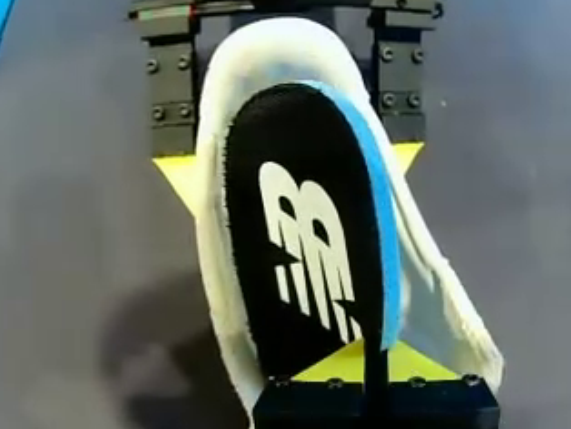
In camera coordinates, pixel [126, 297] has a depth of 7.9 in.
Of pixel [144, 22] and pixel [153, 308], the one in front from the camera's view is pixel [144, 22].
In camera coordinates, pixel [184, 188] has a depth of 6.5 in.
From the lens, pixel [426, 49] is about 8.9 in away.
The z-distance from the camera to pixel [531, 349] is 7.6 in.
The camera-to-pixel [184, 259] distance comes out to 8.1 in.
